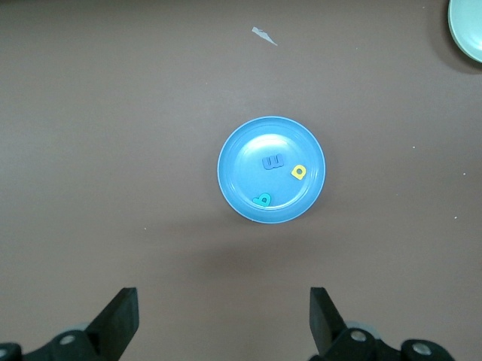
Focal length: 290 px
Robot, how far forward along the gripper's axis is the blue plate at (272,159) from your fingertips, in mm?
Around 393 mm to go.
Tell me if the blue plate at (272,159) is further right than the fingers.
yep
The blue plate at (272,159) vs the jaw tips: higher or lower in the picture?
In the picture, the blue plate at (272,159) appears higher than the jaw tips.
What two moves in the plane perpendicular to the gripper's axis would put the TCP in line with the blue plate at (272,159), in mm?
You'd move 64 mm right and 73 mm up.
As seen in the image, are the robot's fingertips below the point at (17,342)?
Nope.
